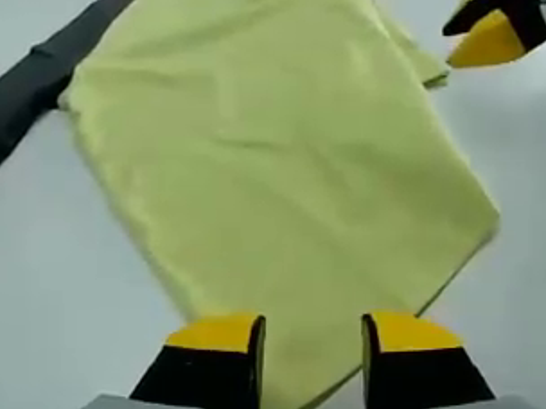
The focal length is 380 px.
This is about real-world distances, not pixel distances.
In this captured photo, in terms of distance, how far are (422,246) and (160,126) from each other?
0.16 meters

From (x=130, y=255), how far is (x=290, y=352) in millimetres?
86

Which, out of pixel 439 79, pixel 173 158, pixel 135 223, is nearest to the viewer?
pixel 135 223

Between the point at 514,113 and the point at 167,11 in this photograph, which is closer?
the point at 514,113

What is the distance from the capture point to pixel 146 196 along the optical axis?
7.37 inches

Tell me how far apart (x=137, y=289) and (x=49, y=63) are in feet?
0.76

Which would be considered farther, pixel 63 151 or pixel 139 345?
pixel 63 151

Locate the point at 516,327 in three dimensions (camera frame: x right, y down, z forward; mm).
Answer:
(100, 57, 132)

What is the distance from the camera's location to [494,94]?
0.21 meters

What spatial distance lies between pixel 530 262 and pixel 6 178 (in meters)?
0.30

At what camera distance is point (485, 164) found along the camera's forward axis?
0.598 feet

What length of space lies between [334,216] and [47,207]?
6.24 inches

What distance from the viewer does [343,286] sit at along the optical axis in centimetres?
15.3

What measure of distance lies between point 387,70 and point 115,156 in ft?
0.57

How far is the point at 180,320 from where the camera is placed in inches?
5.99

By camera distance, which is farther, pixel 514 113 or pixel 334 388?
pixel 514 113

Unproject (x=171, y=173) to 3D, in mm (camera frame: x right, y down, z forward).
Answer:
(-53, -15, 194)

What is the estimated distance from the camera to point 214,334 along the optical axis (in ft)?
0.33

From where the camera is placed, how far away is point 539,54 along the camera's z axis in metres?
0.23

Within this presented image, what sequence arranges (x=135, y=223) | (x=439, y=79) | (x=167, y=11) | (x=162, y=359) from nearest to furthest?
(x=162, y=359), (x=135, y=223), (x=439, y=79), (x=167, y=11)

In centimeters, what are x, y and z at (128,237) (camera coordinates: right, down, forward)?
(-7.0, 1.8, 17.7)

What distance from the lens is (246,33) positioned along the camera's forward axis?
0.868 ft

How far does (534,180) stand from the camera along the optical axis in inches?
6.77
